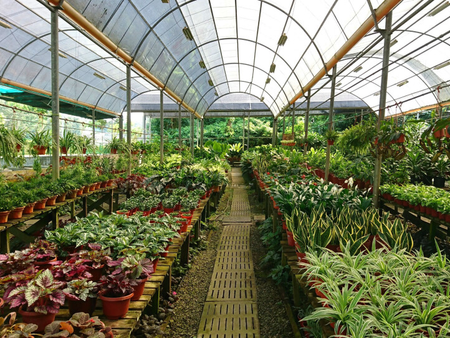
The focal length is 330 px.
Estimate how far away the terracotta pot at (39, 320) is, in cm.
175.2
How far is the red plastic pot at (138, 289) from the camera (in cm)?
226.8
